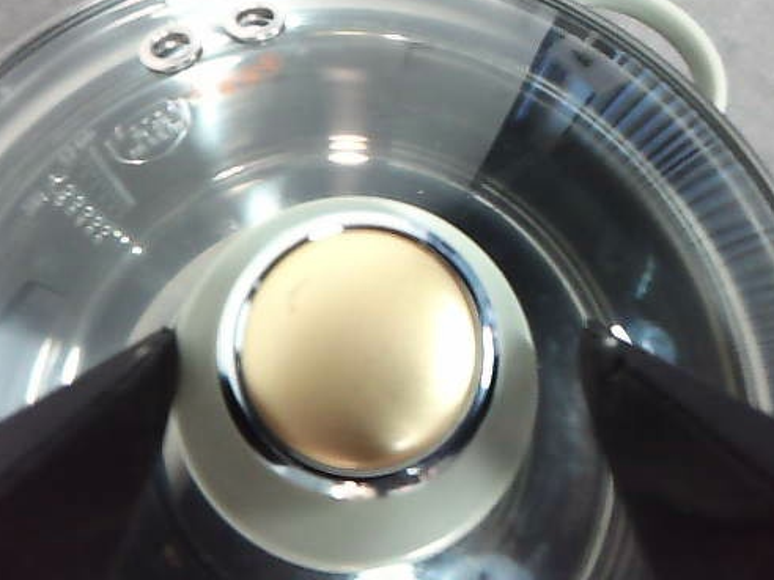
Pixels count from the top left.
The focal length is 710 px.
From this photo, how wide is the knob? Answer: approx. 39 mm
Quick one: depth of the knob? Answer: approx. 114 mm
